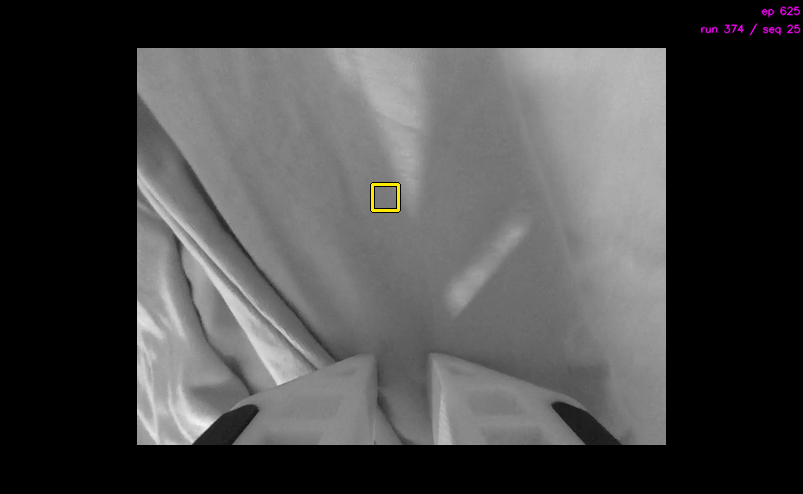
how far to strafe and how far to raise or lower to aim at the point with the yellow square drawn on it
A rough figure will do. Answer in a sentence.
The gripper is lined up with the point with the yellow square drawn on it once it moves 0.00m left and 0.05m up.

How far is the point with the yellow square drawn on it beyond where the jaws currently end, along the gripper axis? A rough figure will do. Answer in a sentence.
The axial distance from the jaws to the point with the yellow square drawn on it is 0.01m.

